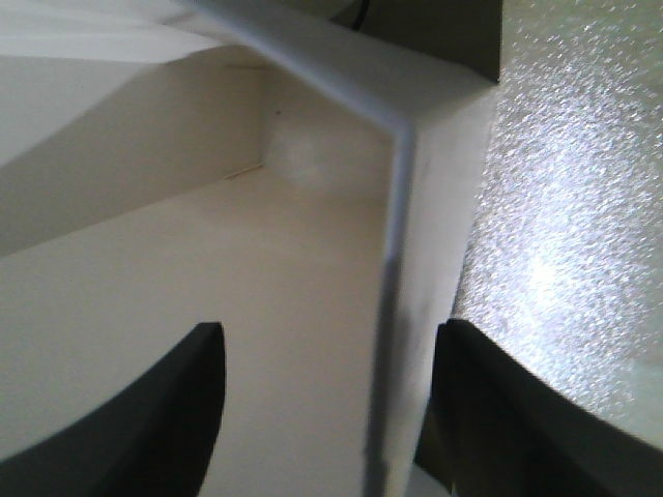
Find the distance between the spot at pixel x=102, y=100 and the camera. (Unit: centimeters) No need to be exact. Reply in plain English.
The camera is separated from the spot at pixel x=102, y=100 by 38 cm.

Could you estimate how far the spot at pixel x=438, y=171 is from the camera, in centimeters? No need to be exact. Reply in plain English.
Seen from the camera, the spot at pixel x=438, y=171 lies at a depth of 11 cm.

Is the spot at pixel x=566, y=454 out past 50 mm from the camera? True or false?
true

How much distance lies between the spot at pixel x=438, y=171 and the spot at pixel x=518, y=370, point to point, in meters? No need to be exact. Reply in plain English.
The spot at pixel x=438, y=171 and the spot at pixel x=518, y=370 sit about 0.04 m from each other.

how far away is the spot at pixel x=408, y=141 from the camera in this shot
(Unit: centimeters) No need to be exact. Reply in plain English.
The depth of the spot at pixel x=408, y=141 is 8 cm.

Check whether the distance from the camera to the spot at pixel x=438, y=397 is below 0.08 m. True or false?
false

